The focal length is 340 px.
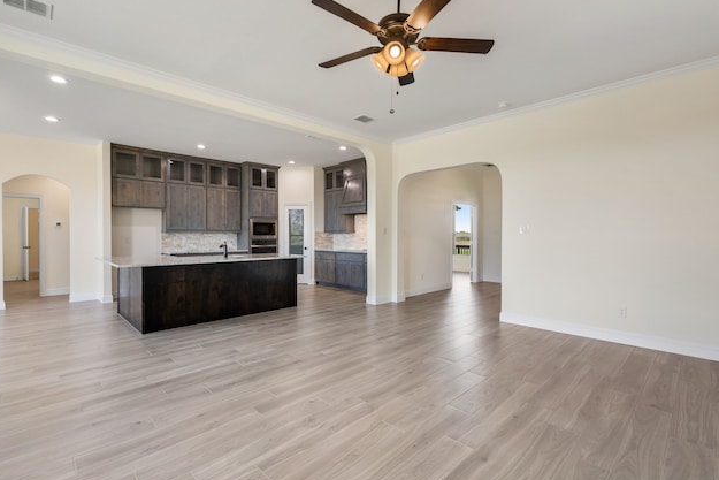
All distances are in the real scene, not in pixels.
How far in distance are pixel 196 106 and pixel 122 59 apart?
81cm

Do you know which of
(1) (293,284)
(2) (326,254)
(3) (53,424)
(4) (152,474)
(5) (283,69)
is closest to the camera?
(4) (152,474)

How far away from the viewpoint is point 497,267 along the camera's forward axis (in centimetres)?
885

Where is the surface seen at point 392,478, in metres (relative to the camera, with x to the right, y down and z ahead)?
(0.18, 1.26, 1.78)

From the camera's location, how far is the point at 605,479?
1.77 meters

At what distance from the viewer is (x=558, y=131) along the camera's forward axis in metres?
4.37

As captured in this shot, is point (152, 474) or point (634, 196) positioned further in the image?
point (634, 196)

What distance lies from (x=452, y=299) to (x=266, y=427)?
4993 mm

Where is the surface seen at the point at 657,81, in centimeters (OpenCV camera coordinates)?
(323, -172, 367)

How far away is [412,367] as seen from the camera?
324cm

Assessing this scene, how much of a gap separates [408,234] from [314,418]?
16.8 feet

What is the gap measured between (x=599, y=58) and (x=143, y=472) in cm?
485

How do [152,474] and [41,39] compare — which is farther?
[41,39]

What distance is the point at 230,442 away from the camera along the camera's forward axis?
208 centimetres

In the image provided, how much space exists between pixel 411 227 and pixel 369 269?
1521 mm

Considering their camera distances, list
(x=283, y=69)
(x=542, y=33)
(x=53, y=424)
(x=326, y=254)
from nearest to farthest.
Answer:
(x=53, y=424) → (x=542, y=33) → (x=283, y=69) → (x=326, y=254)

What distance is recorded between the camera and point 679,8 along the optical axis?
8.44 feet

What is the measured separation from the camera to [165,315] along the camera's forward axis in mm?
4471

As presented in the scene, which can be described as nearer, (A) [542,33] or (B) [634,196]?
(A) [542,33]

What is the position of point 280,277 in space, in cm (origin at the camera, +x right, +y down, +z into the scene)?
(-134, 64, 572)

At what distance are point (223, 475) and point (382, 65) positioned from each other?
110 inches

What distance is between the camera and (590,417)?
7.74 feet

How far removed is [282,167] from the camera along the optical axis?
8.64m
